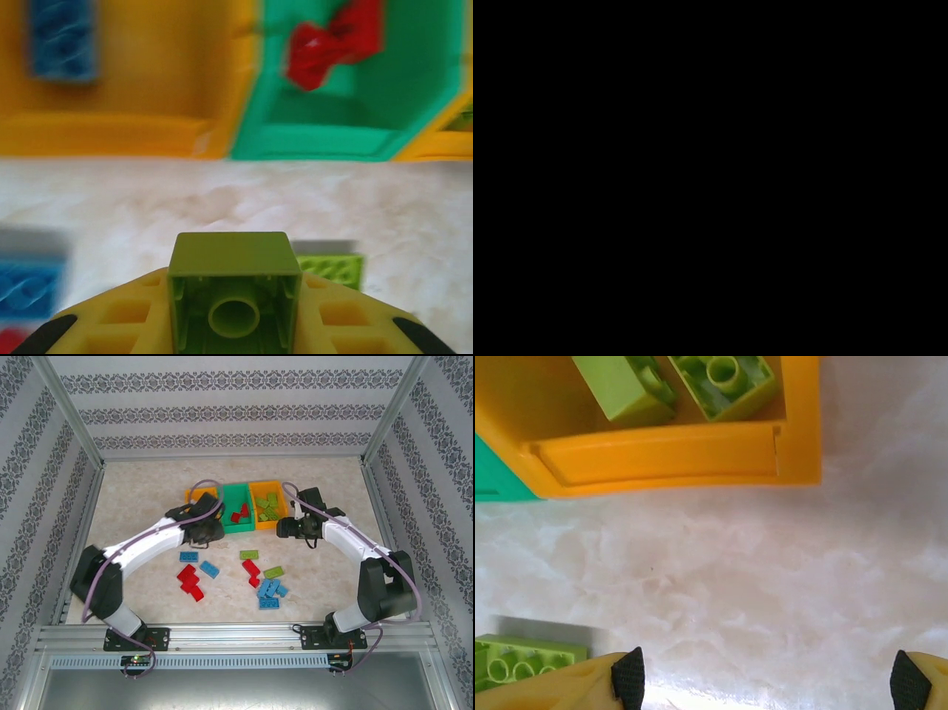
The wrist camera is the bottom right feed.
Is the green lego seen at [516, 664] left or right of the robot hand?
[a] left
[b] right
[a] left

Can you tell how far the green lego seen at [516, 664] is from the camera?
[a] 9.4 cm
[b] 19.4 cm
[b] 19.4 cm

